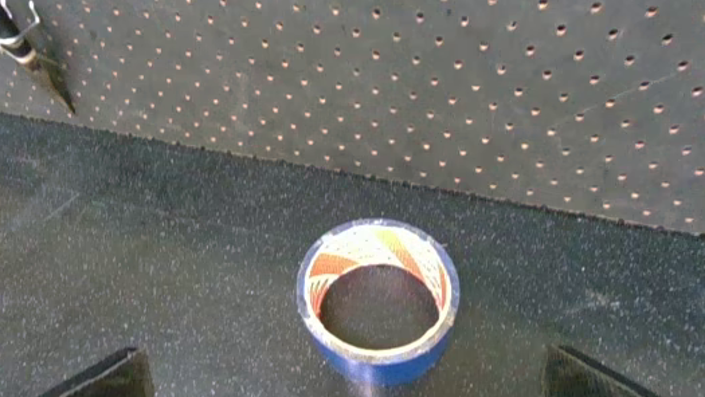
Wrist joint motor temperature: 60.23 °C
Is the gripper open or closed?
Open
Could you estimate how far the point at 480,242 is from the camera in cm?
31.1
Is the desk near 160,242 farther from the camera than the blue tape roll near 375,356, or is it the other way around?
desk
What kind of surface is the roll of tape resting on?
A dark, speckled flat surface
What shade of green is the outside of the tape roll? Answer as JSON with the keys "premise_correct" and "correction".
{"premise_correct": false, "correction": "The outside of the tape roll is blue, not green."}
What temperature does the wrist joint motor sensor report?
60.23 °C
